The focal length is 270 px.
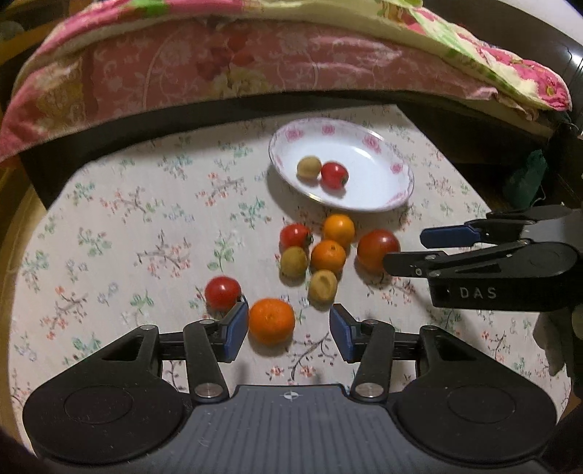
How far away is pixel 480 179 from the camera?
802mm

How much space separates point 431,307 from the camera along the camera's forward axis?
245mm

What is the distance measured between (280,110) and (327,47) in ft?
0.413

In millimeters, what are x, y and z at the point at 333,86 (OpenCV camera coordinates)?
(67, -248, 369)

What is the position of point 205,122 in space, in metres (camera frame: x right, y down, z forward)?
(-0.122, -0.179, 0.351)

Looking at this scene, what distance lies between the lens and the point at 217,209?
11.01 inches

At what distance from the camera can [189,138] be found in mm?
342

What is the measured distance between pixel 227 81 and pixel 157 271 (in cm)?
26.2

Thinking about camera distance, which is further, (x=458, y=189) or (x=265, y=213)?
(x=458, y=189)

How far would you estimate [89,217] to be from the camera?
0.244 m

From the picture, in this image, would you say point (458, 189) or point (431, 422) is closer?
point (431, 422)

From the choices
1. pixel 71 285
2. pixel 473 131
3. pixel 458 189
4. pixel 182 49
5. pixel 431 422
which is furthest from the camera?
pixel 473 131

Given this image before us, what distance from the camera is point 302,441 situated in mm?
42

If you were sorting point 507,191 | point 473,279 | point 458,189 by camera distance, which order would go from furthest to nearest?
point 507,191 > point 458,189 > point 473,279

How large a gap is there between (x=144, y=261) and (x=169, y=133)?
211 mm

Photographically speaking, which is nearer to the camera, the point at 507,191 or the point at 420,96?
the point at 420,96

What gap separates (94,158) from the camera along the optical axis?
0.304 m

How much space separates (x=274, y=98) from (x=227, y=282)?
0.291 metres

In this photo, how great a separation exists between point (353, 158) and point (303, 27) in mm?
217

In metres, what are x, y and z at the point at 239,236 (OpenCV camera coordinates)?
(-0.050, -0.009, 0.263)

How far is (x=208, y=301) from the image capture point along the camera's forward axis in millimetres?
203

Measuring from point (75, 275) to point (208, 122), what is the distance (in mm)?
271

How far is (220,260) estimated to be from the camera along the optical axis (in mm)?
244
